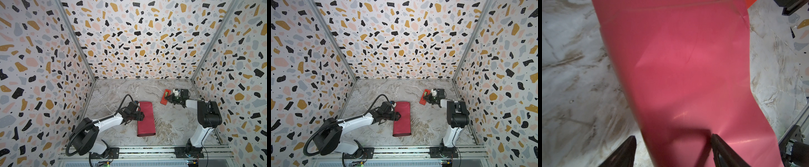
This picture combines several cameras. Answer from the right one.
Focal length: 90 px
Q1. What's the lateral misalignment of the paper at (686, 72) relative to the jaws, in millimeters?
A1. It comes to 13 millimeters to the right.

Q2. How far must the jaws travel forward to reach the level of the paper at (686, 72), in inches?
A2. Around 0.9 inches forward.

